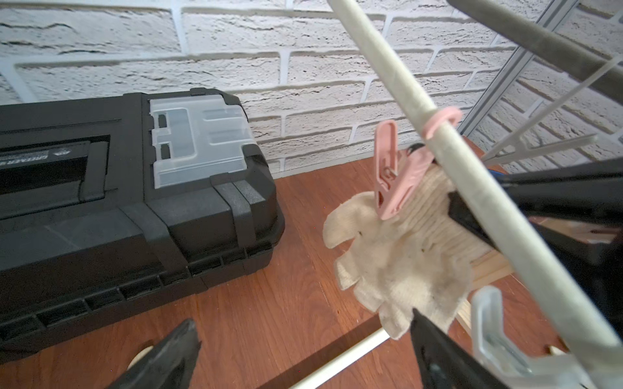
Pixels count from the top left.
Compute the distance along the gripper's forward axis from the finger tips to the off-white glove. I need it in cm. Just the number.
4.5

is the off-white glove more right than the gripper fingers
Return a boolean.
True

